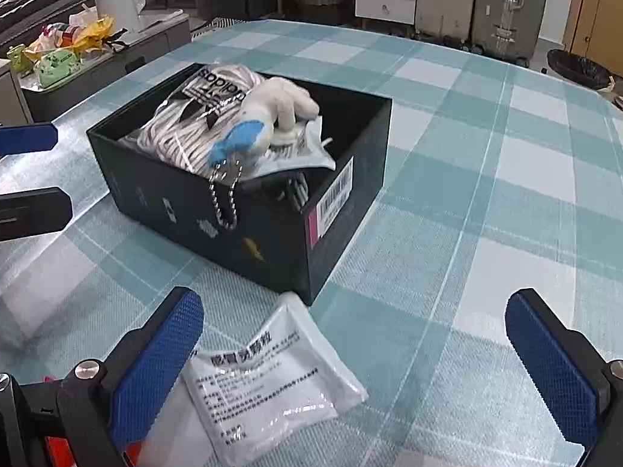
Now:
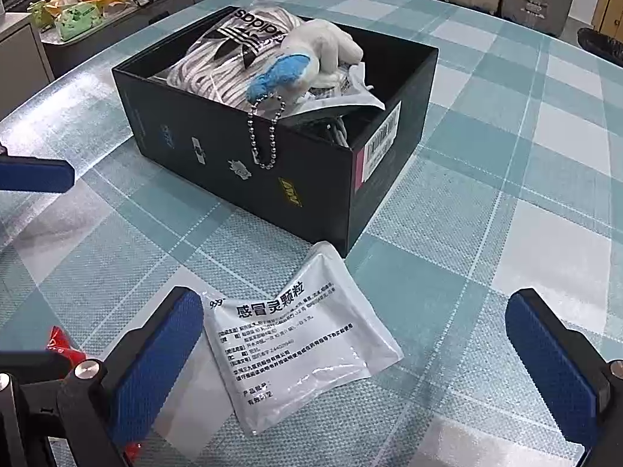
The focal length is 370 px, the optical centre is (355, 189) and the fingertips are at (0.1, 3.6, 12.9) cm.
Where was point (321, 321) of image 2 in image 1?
[289, 366]
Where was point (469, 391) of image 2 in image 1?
[433, 425]
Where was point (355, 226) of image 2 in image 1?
[317, 277]
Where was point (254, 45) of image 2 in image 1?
[216, 105]
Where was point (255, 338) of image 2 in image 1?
[229, 384]
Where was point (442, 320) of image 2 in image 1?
[404, 360]
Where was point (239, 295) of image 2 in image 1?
[213, 345]
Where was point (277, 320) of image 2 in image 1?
[248, 368]
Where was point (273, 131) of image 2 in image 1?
[233, 195]
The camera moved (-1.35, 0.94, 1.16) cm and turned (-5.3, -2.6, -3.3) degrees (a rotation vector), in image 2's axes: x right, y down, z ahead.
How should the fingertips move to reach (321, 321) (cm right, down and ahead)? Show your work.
Match in image 1: (289, 366)
Lens distortion: too large to triangulate
Depth by eye: about 15.8 cm
Right of the camera: about -1.5 cm
Down from the camera: about 5.9 cm
From the fingertips = (right, down, depth) - fingertips = (-1.5, 5.9, 15.8) - (0.1, 3.6, 12.9) = (-1.6, 2.3, 2.9) cm
Between the fingers? no
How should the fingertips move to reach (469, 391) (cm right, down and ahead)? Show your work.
Match in image 1: (433, 425)
Lens distortion: too large to triangulate
Depth by eye: about 14.4 cm
Right of the camera: about 5.1 cm
Down from the camera: about 9.1 cm
From the fingertips = (right, down, depth) - fingertips = (5.1, 9.1, 14.4) - (0.1, 3.6, 12.9) = (5.0, 5.5, 1.5) cm
Between the fingers? no
